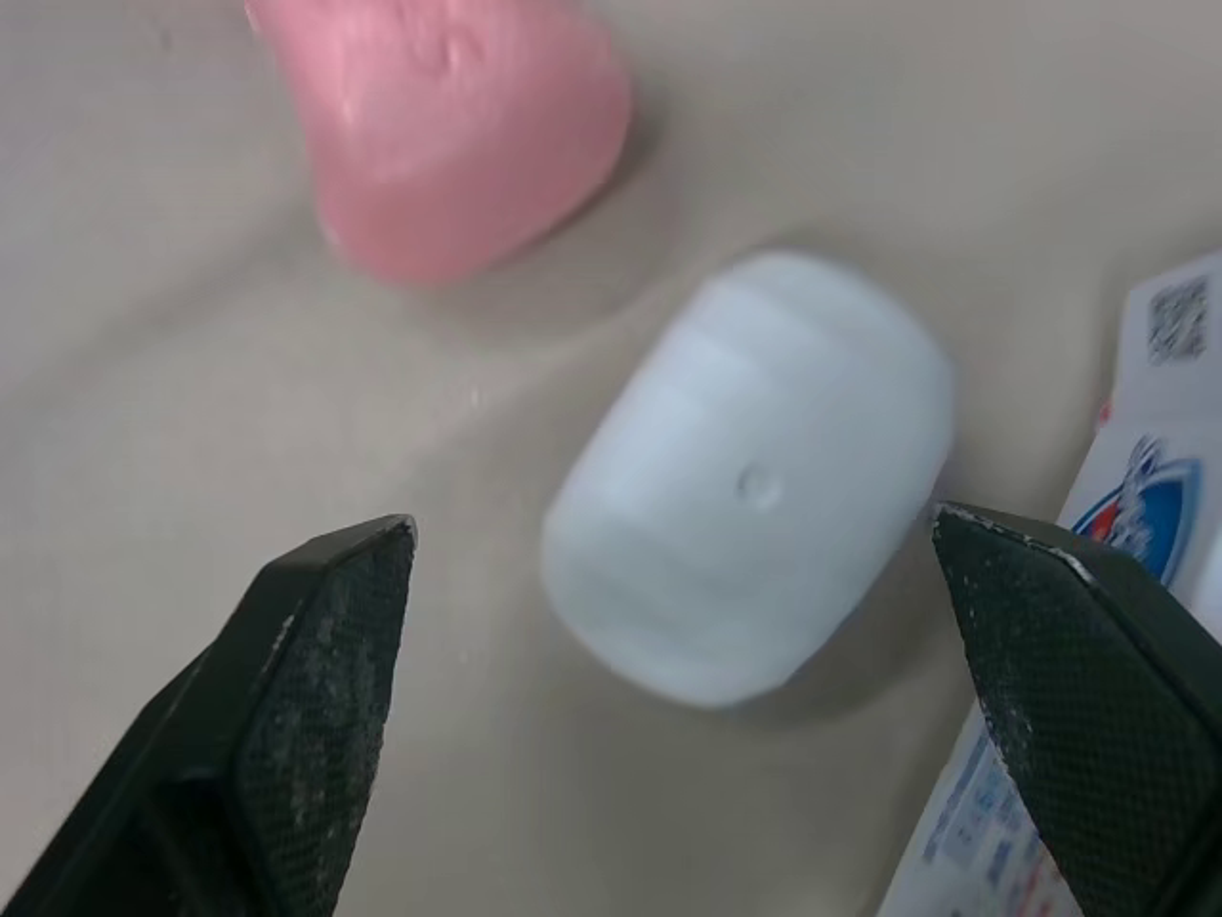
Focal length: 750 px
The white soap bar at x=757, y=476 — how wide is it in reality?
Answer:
41 millimeters
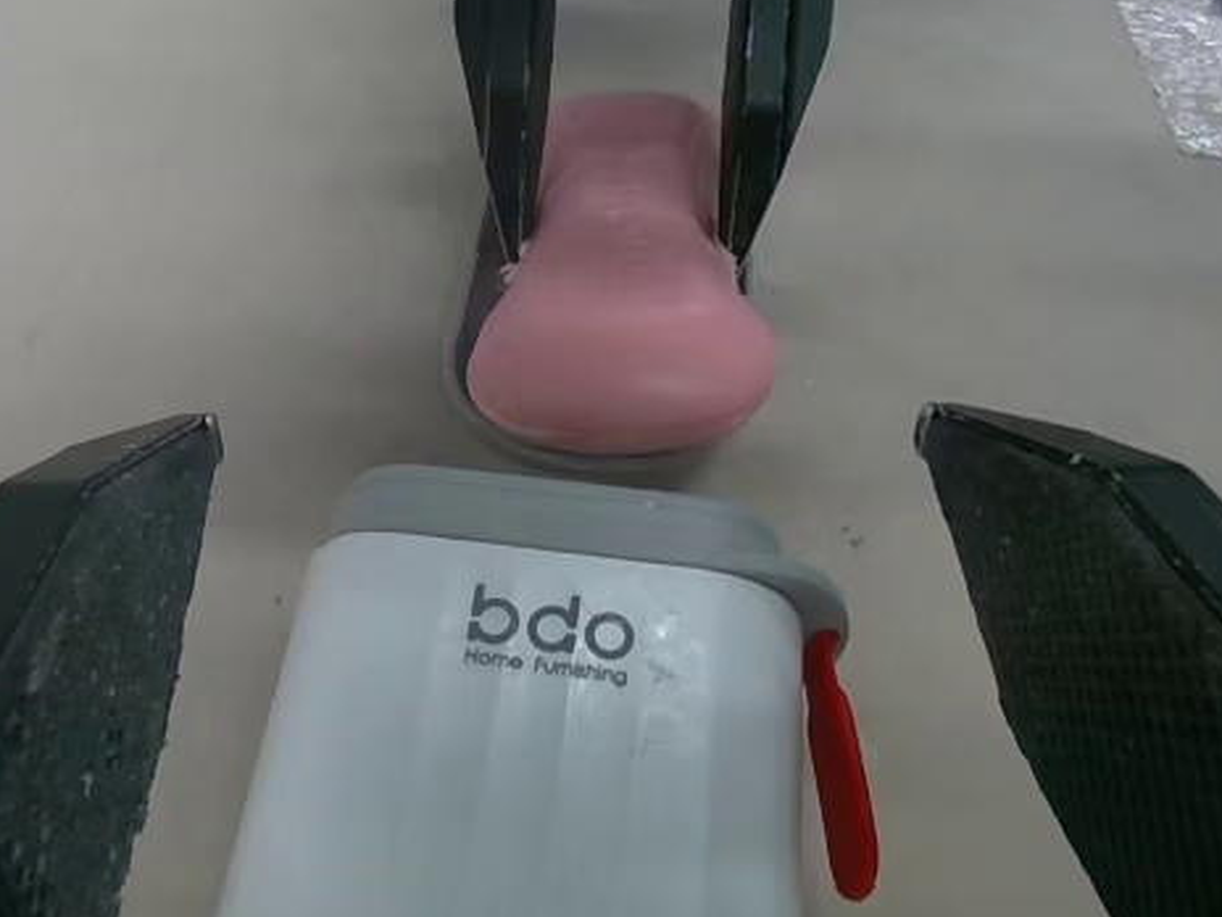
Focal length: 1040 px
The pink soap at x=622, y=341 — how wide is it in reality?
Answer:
40 millimeters
